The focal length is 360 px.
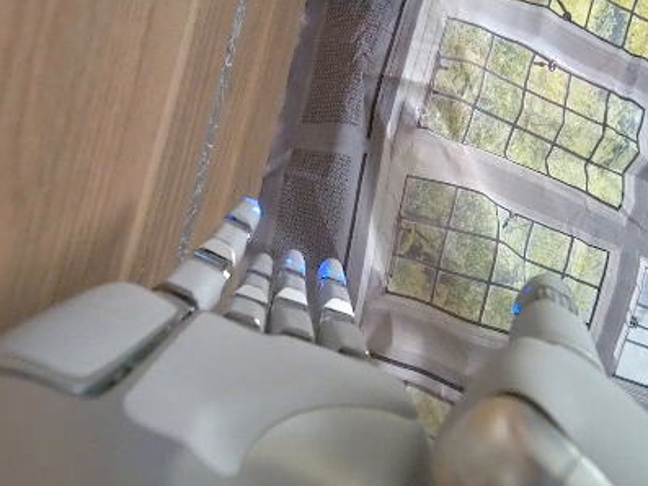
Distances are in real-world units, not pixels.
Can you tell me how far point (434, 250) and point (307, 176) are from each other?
8.28 inches

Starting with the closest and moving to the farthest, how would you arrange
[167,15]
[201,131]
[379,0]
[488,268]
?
[167,15], [201,131], [488,268], [379,0]

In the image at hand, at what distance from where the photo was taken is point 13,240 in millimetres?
136

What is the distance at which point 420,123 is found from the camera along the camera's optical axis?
20.08 inches

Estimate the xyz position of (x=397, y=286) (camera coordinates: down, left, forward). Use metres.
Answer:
(0.060, -0.111, 0.541)

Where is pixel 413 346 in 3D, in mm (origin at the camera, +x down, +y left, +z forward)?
(141, -132, 527)

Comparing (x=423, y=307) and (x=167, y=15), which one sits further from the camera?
(x=423, y=307)

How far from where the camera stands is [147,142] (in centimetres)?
21.2

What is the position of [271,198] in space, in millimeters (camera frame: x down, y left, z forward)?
(-64, 80, 564)

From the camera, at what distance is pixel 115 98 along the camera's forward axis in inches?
6.89

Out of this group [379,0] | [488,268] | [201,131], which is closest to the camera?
[201,131]

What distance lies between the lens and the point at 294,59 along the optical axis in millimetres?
582

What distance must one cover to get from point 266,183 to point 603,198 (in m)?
0.513

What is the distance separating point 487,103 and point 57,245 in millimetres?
527

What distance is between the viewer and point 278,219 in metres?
0.561

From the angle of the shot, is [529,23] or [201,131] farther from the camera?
[529,23]

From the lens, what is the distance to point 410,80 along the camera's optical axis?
1.693 feet

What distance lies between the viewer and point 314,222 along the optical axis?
1.780 ft

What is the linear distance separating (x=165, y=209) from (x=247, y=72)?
0.178 meters

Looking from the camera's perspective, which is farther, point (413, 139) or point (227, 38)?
point (413, 139)

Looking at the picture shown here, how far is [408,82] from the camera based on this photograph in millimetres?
516

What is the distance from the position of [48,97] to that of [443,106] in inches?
18.80

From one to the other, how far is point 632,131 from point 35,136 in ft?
2.383
